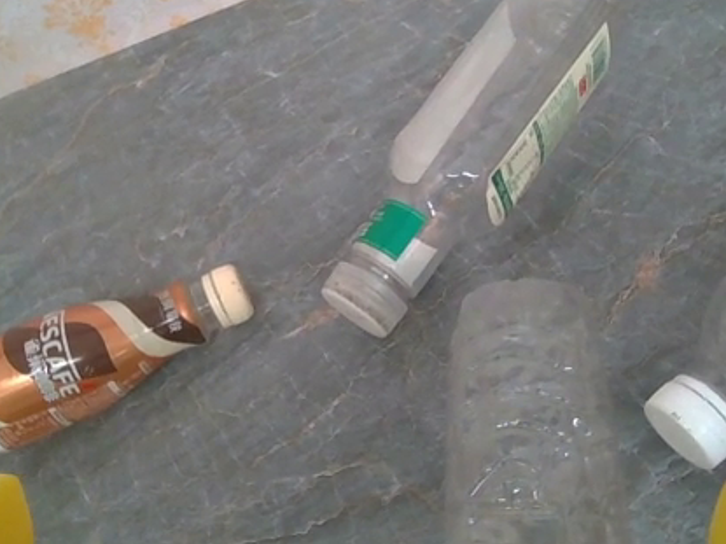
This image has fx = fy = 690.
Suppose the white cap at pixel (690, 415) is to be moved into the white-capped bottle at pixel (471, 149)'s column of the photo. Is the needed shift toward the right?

No

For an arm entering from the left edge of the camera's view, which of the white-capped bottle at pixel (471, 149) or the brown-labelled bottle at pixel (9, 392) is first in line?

The brown-labelled bottle

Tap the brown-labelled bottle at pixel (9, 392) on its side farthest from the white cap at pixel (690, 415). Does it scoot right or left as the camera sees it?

Right

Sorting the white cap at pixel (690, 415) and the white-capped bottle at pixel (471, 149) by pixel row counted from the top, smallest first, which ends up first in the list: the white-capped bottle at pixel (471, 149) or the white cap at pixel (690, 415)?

The white-capped bottle

